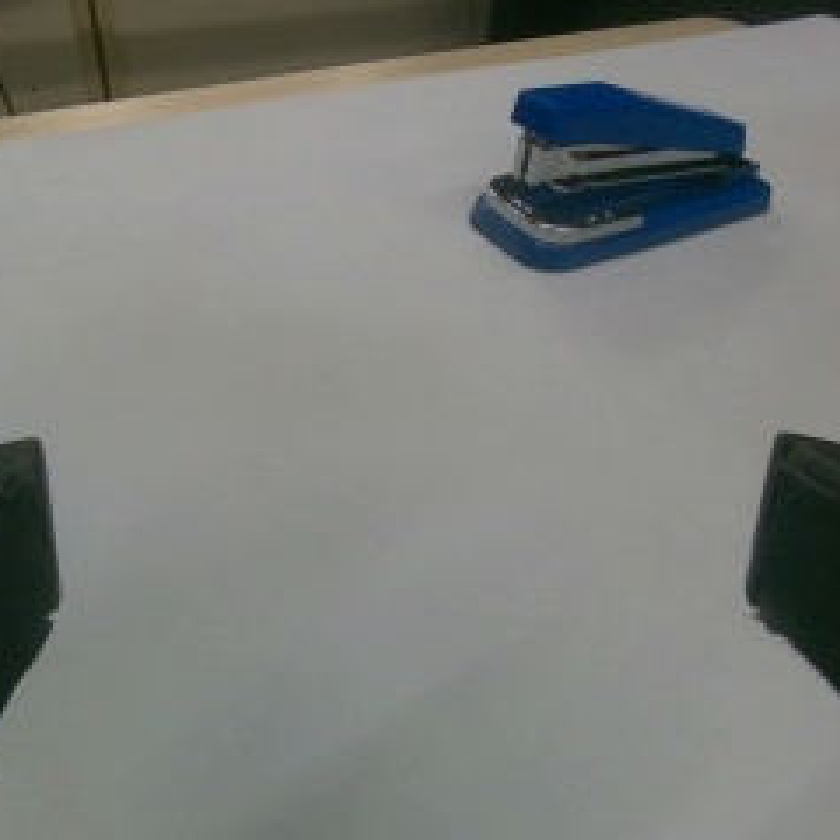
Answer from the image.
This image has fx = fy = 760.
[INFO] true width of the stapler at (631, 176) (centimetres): 6.5
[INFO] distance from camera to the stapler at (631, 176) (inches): 12.0
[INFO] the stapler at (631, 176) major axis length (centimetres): 11.6
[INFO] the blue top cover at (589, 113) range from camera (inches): 10.9
